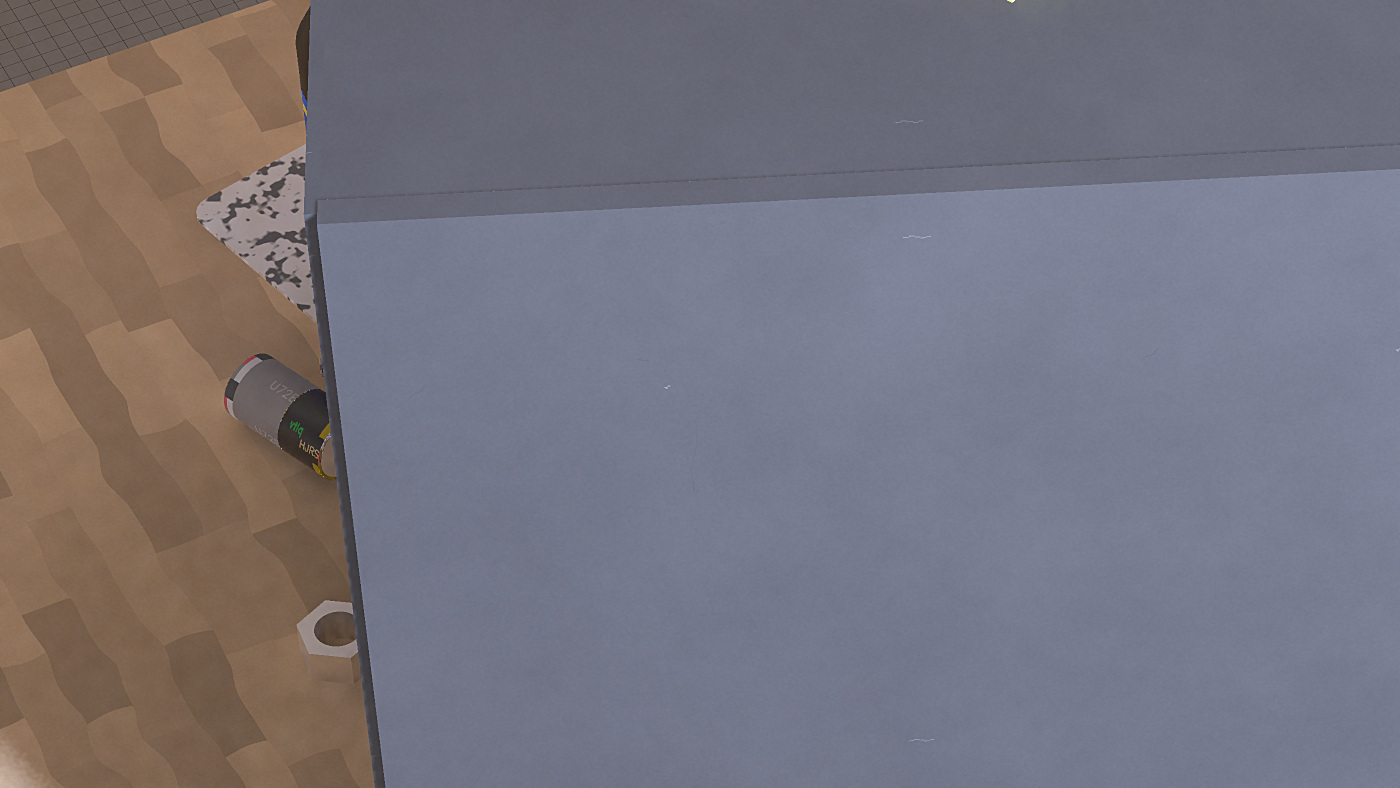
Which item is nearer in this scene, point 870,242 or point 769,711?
point 870,242

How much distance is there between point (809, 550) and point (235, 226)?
0.59m

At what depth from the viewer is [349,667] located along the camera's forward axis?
1.72m

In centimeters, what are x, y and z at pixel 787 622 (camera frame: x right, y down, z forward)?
(2.4, 6.3, 136.5)

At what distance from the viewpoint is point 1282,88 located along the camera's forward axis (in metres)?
1.28

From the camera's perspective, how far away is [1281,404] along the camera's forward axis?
4.309 feet

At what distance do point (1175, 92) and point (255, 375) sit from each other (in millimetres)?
592

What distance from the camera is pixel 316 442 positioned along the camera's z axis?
1777mm

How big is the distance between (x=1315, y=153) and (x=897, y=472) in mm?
147

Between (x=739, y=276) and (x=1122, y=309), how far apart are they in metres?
0.10

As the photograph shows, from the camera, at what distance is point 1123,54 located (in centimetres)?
129.4

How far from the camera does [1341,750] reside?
141.0 cm

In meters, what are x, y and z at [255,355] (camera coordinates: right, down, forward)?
(-0.161, -0.014, 1.805)

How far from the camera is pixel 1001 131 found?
1.27 metres

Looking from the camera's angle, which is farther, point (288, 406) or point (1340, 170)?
point (288, 406)

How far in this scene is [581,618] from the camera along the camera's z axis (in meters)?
1.36

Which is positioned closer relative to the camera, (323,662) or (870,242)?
(870,242)
